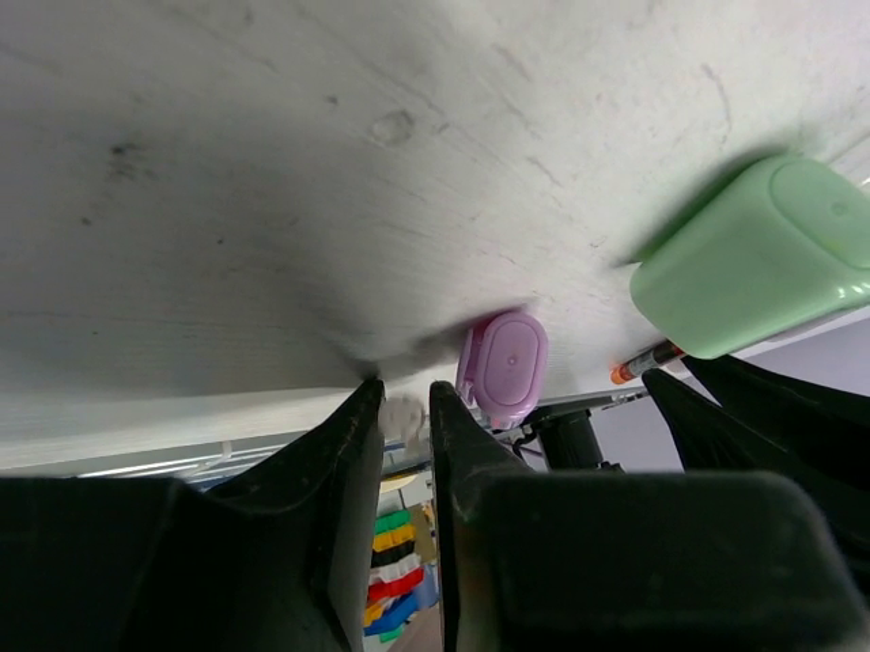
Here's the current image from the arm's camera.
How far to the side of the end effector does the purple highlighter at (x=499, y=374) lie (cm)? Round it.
right 2 centimetres
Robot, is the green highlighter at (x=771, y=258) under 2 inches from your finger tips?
no
